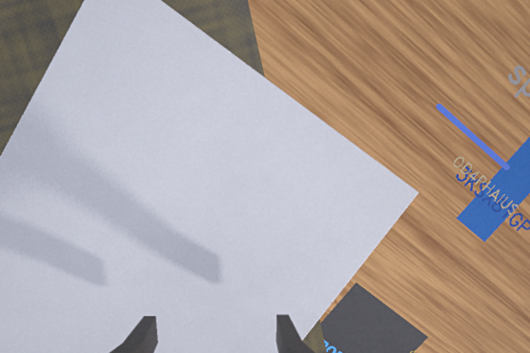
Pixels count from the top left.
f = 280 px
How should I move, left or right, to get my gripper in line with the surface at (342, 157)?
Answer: Pretty sure it's right.
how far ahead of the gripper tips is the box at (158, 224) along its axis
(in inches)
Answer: About 0.9 inches, forward only.
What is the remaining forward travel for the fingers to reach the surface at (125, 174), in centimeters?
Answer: About 2.4 centimeters, forward only.
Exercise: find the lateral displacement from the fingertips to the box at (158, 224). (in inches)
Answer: Maybe 1.1 inches to the left.
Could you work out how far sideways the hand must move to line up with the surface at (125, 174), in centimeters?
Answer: 4.1 centimeters to the left, approximately.
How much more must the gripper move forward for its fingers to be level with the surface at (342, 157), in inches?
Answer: That'd be 1.0 inches.
